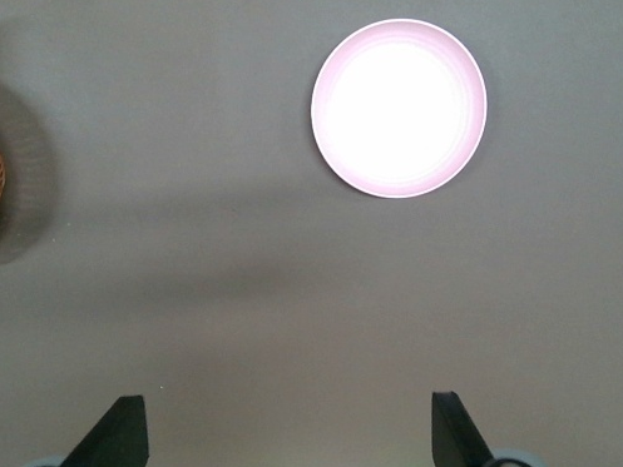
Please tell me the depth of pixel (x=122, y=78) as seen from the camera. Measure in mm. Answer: 556 mm
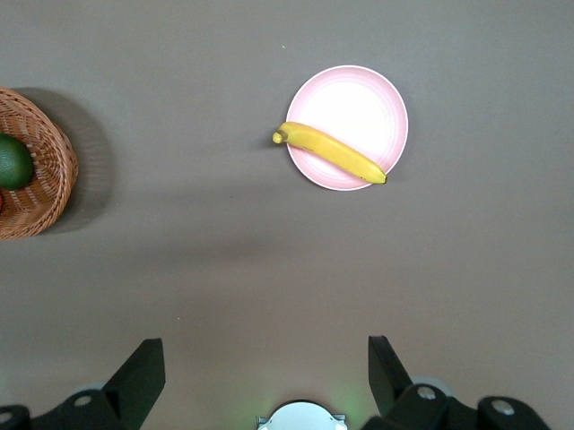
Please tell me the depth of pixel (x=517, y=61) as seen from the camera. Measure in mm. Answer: 550 mm
